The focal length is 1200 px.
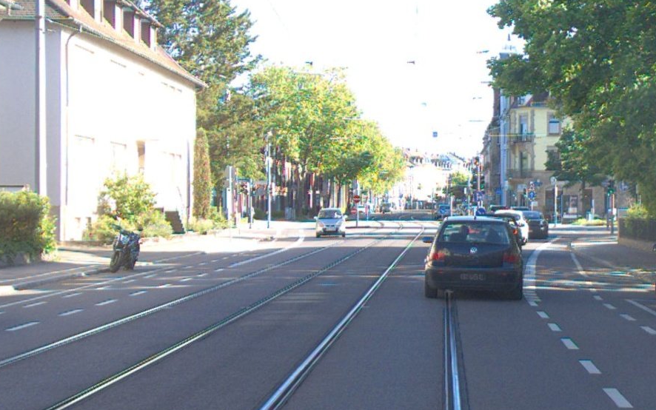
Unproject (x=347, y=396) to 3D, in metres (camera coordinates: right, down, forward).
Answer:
(0.17, 1.49, 9.83)

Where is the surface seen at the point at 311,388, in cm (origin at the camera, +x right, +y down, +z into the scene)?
(-14, 151, 1045)

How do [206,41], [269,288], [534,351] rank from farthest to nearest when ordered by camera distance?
[206,41] → [269,288] → [534,351]

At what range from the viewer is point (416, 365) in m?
11.7

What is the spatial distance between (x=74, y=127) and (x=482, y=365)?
112ft

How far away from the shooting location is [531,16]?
26050 millimetres

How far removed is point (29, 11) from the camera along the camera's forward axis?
43074mm

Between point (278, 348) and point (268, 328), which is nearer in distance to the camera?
point (278, 348)

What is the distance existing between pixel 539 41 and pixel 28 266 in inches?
585

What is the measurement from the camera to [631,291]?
74.7 feet

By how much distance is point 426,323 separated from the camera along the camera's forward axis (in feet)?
52.9

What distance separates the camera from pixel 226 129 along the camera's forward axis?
227 ft

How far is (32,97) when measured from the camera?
42810mm

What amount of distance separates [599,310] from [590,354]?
19.2 ft

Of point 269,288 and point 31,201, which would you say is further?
point 31,201

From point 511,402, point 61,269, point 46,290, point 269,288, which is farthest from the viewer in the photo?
point 61,269

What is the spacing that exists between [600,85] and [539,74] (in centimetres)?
281

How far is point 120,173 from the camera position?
1855 inches

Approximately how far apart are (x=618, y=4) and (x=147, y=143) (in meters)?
31.6

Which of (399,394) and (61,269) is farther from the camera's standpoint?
(61,269)

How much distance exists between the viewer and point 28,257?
33262mm

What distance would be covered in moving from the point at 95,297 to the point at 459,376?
12.6 metres

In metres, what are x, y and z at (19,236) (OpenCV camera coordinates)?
(-8.39, 0.83, 34.16)
